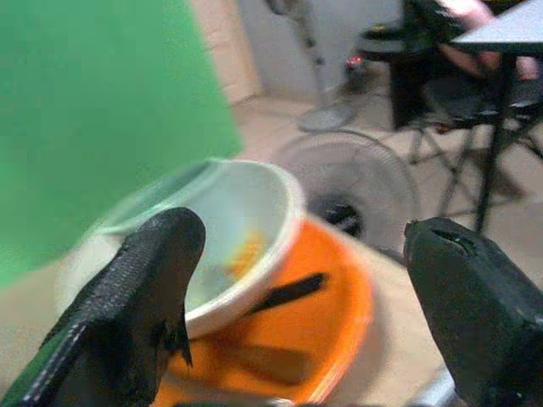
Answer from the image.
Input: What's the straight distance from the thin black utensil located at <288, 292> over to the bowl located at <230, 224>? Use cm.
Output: About 6.6 centimeters.
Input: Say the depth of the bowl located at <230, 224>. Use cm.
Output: About 21.9 centimeters.
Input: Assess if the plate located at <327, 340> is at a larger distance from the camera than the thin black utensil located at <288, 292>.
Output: No.
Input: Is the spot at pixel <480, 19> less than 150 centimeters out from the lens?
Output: Yes.
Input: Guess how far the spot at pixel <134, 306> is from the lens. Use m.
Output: About 0.061 meters.
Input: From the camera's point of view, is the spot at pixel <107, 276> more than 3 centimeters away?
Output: Yes.
